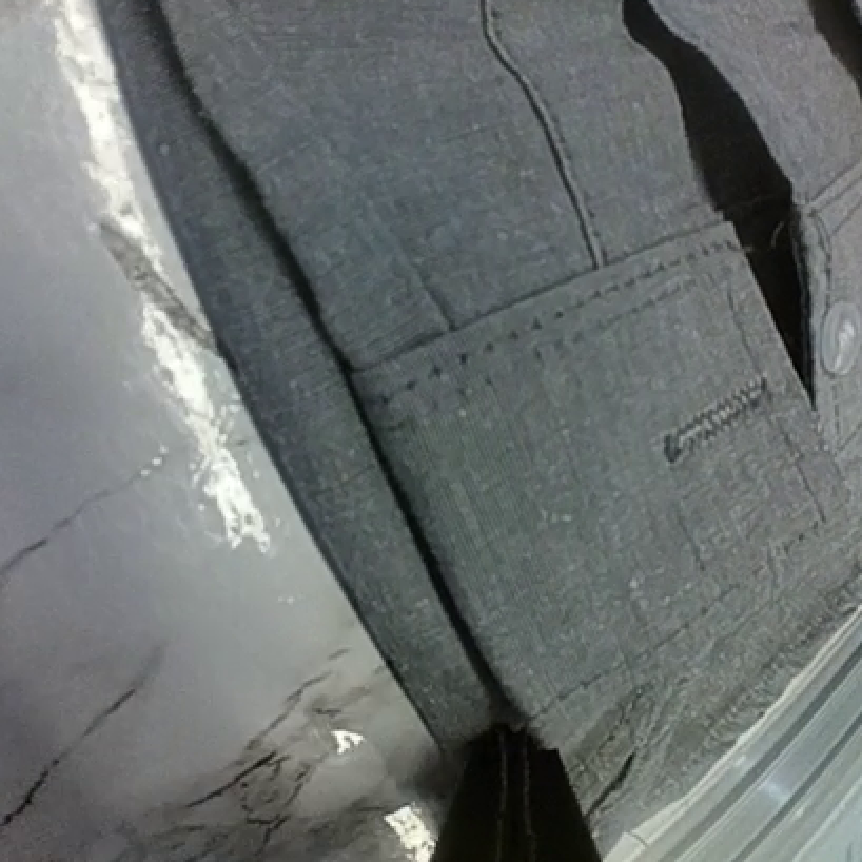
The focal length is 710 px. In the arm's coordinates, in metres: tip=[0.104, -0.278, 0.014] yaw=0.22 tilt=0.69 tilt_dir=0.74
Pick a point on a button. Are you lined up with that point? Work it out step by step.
Button: at (841, 334)
Going straight down, the gripper lands at: (494, 747)
Gap right in the image ≈ 0.065 m
Gap up in the image ≈ 0.059 m
Image right, in the arm's axes = (cos(yaw), sin(yaw)) = (cos(0.22), sin(0.22)) = (0.976, 0.218)
Image up, in the arm's axes = (-sin(yaw), cos(yaw)) = (-0.218, 0.976)
Move = gap right * image right + gap up * image up = 0.065 * (0.976, 0.218) + 0.059 * (-0.218, 0.976) = (0.051, 0.072) m
Goal = tip + move = (0.104, -0.278) + (0.051, 0.072) = (0.155, -0.206) m
Length of the move = sqrt(0.051^2 + 0.072^2) = 0.088 m
Lined up (within 0.02 m)? 0.088 >= 0.02, so no
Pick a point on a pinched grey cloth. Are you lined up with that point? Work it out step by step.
Pinched grey cloth: at (589, 197)
Going straight down, the gripper lands at: (494, 747)
Gap right in the image ≈ 0.009 m
Gap up in the image ≈ 0.078 m
Image right, in the arm's axes = (cos(yaw), sin(yaw)) = (cos(0.22), sin(0.22)) = (0.976, 0.218)
Image up, in the arm's axes = (-sin(yaw), cos(yaw)) = (-0.218, 0.976)
Move = gap right * image right + gap up * image up = 0.009 * (0.976, 0.218) + 0.078 * (-0.218, 0.976) = (-0.008, 0.078) m
Goal = tip + move = (0.104, -0.278) + (-0.008, 0.078) = (0.096, -0.200) m
Length of the move = sqrt((-0.008)^2 + 0.078^2) = 0.078 m
Lined up (within 0.02 m)? 0.078 >= 0.02, so no
